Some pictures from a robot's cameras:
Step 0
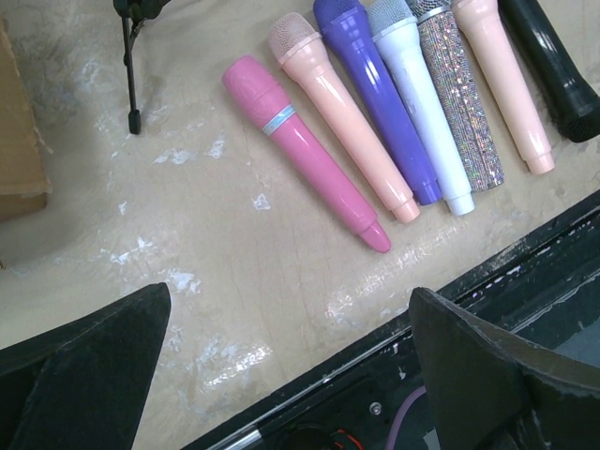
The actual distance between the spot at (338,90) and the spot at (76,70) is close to 0.25 metres.
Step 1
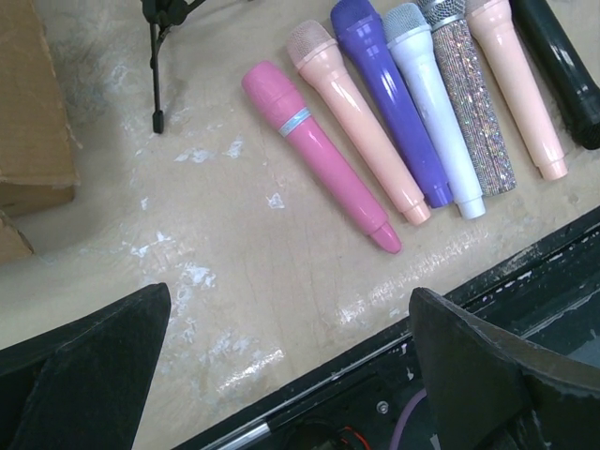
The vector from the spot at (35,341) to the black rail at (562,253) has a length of 0.53 metres.
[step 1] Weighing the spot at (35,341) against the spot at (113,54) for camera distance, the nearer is the spot at (35,341).
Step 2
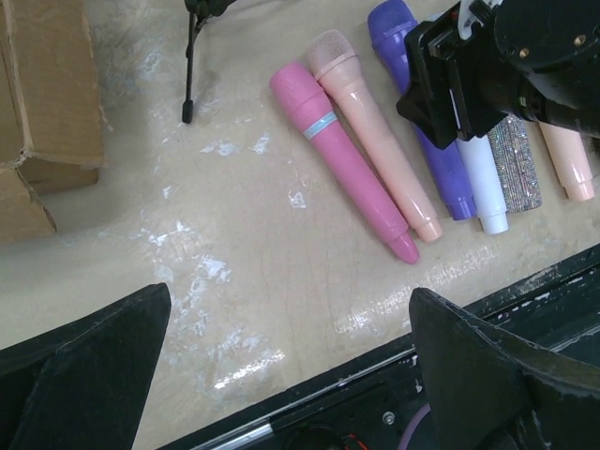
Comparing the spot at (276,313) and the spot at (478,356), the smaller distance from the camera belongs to the spot at (478,356).
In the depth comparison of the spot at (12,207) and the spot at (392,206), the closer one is the spot at (12,207).
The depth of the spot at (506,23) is 0.19 metres.
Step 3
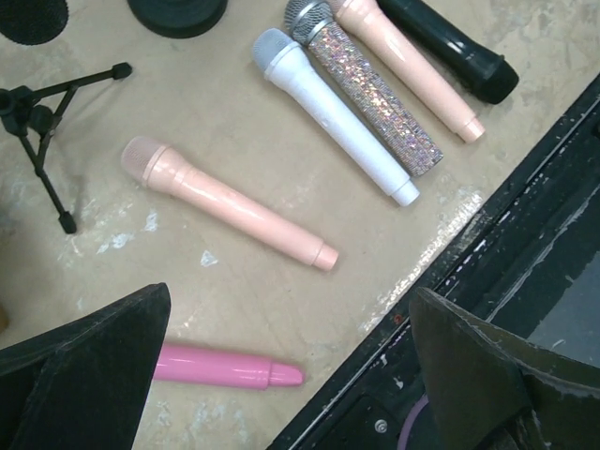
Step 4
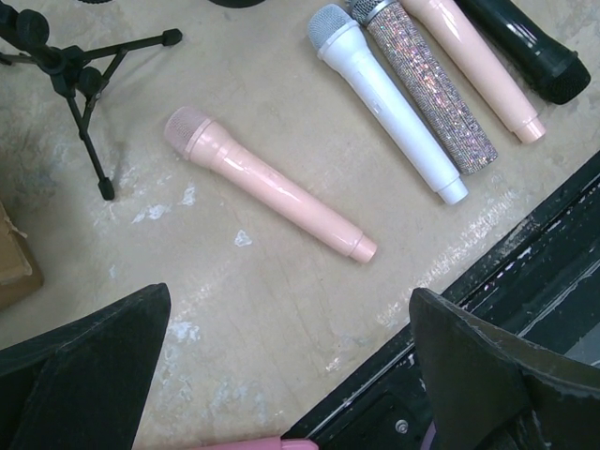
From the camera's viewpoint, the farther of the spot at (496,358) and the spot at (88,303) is the spot at (88,303).
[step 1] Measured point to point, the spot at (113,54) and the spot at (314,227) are 0.27 metres apart.
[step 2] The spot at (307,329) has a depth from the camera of 0.43 metres.
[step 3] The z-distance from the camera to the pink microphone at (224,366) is 0.39 metres.
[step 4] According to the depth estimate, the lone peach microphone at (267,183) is 0.39 metres from the camera.
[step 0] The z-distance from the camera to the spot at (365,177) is 0.42 metres.
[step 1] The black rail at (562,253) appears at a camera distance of 0.47 metres.
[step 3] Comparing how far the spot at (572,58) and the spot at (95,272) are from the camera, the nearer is the spot at (95,272).
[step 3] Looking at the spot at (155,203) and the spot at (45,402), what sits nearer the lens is the spot at (45,402).
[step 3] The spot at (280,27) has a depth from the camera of 0.46 metres.
